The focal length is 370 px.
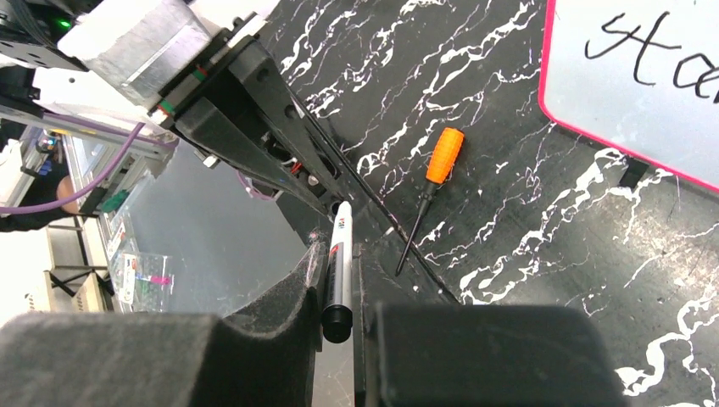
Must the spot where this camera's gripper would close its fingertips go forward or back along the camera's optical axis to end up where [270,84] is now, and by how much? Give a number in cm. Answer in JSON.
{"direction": "forward", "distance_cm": 5.3}

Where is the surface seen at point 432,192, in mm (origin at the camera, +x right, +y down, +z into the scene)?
(84, -17, 426)

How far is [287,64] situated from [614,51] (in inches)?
18.90

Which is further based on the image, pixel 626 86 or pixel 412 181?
pixel 412 181

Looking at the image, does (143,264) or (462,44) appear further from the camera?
(143,264)

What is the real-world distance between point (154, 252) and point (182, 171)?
0.562ft

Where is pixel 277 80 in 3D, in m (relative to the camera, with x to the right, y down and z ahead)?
(-0.046, -0.071, 0.204)

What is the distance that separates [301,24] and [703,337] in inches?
25.10

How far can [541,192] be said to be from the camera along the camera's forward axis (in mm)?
374

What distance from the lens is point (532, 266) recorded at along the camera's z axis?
14.46 inches

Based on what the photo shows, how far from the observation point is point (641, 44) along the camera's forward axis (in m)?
0.241

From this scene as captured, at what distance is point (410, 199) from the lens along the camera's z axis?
0.450 m

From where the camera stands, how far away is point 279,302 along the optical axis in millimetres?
84

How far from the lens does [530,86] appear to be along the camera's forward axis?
396 millimetres

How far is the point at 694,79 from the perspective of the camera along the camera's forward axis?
9.23 inches

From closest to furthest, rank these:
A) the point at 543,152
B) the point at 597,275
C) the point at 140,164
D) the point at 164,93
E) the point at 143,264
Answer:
the point at 164,93 → the point at 597,275 → the point at 543,152 → the point at 143,264 → the point at 140,164

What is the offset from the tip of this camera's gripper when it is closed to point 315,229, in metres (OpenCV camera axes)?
(-0.054, 0.014, 0.370)

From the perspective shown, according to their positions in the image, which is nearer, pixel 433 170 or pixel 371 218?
pixel 433 170

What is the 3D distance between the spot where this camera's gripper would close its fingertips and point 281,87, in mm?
110

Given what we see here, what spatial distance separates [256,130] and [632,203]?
332 millimetres

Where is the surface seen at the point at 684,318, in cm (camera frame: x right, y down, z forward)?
(26.8, 9.2, 30.1)

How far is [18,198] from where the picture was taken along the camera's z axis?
1.091m

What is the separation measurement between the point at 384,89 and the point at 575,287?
32.8 cm

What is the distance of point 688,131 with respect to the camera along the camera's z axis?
26.5cm

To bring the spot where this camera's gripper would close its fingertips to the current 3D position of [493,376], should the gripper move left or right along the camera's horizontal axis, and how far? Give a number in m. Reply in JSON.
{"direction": "right", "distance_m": 0.019}

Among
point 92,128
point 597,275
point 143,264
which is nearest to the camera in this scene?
point 597,275

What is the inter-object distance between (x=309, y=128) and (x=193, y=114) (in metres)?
0.385
